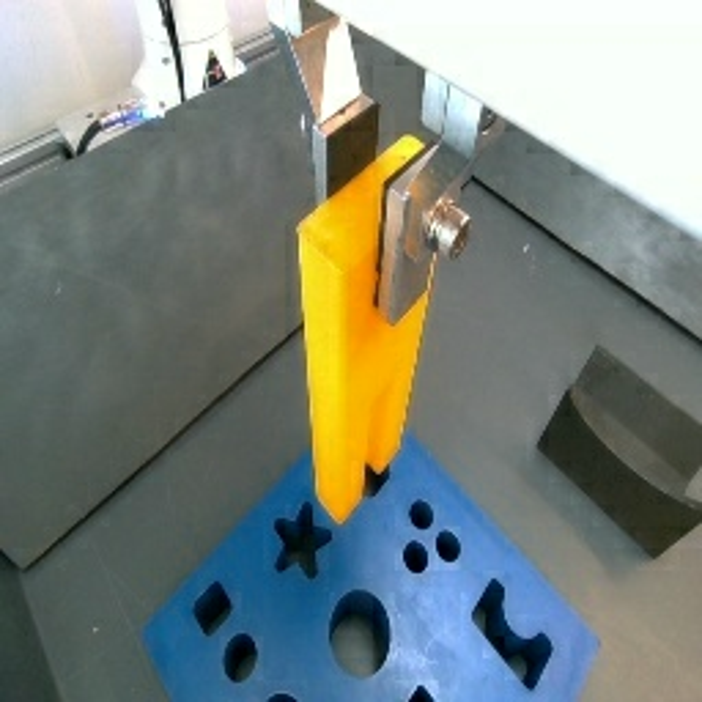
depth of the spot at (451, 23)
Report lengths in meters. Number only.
0.076
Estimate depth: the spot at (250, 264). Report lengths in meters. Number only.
0.452
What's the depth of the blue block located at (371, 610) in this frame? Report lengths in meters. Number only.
0.327
